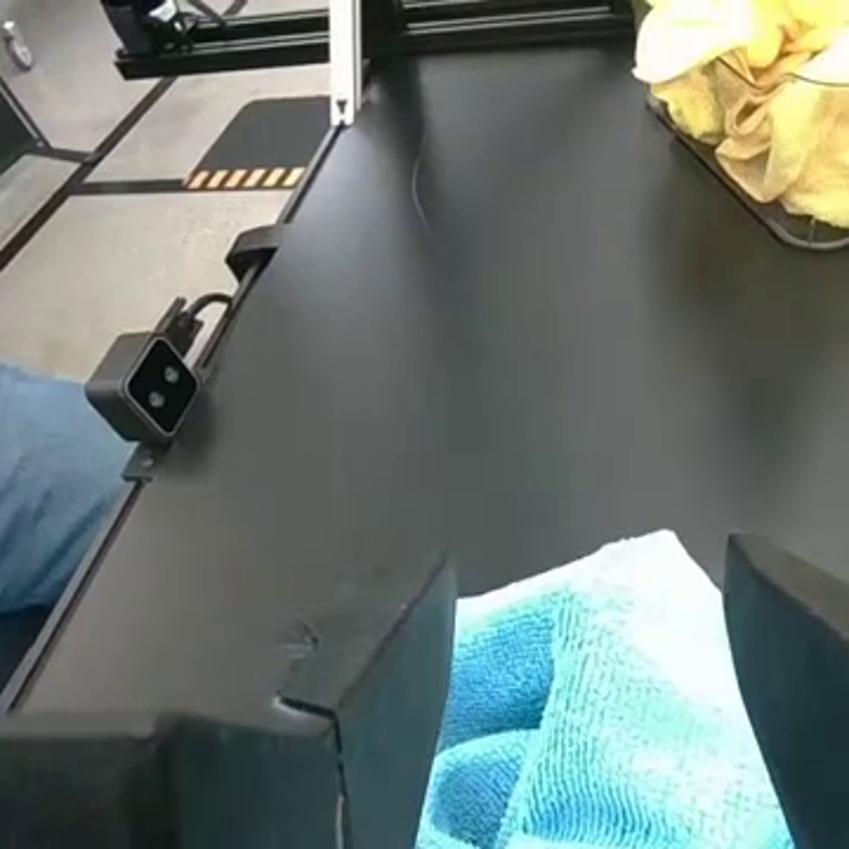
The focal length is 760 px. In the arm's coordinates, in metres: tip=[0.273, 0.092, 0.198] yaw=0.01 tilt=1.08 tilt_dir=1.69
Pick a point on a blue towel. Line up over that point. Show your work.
Blue towel: at (578, 685)
Going straight down, the gripper lands at: (637, 717)
Gap right in the picture ≈ -0.012 m
Gap up in the picture ≈ 0.008 m
Picture right, in the arm's axes = (cos(yaw), sin(yaw)) = (cos(0.01), sin(0.01)) = (1.000, 0.010)
Picture up, in the arm's axes = (-sin(yaw), cos(yaw)) = (-0.010, 1.000)
Move = gap right * picture right + gap up * picture up = -0.012 * (1.000, 0.010) + 0.008 * (-0.010, 1.000) = (-0.012, 0.008) m
Goal = tip + move = (0.273, 0.092) + (-0.012, 0.008) = (0.261, 0.100) m
Length of the move = sqrt((-0.012)^2 + 0.008^2) = 0.014 m
Lined up already (within 0.02 m)? 0.014 < 0.02, so yes
